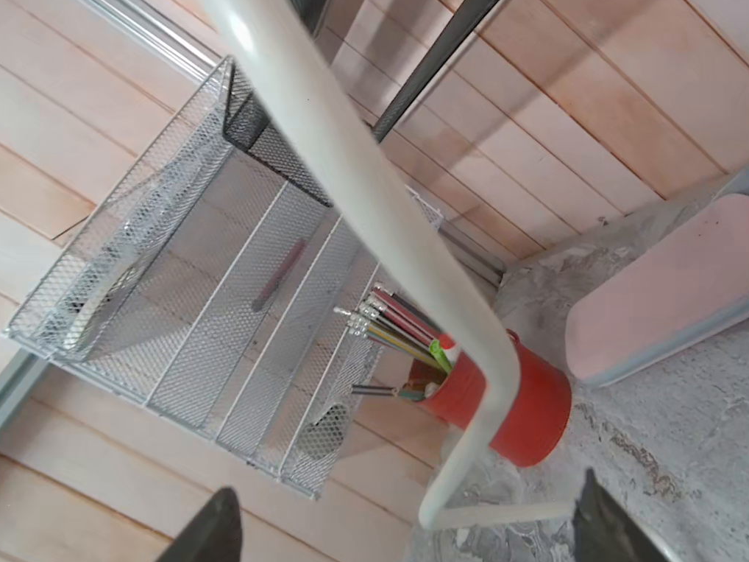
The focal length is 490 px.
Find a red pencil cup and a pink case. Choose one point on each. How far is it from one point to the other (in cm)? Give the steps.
Red pencil cup: at (538, 406), depth ≈ 42.0 cm
Pink case: at (683, 288), depth ≈ 34.2 cm
Difference in the image plane ≈ 13.0 cm
Depth difference = 42.0 - 34.2 = 7.8 cm
Straight-line distance = sqrt(difference in the image plane^2 + depth difference^2) = sqrt(13.0^2 + 7.8^2) = 15.2 cm
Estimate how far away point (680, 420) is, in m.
0.334
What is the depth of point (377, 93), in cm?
57.6
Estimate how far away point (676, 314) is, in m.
0.341
